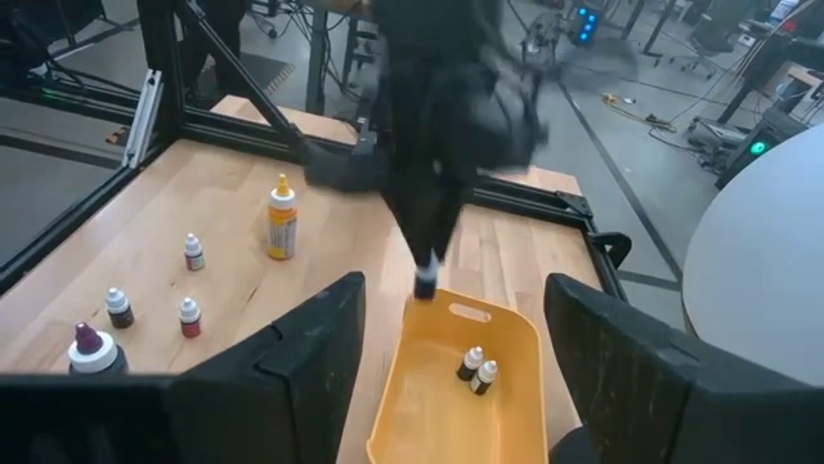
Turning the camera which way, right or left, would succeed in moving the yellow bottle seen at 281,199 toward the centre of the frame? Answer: Left
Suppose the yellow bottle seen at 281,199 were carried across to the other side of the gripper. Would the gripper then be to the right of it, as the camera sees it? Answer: No
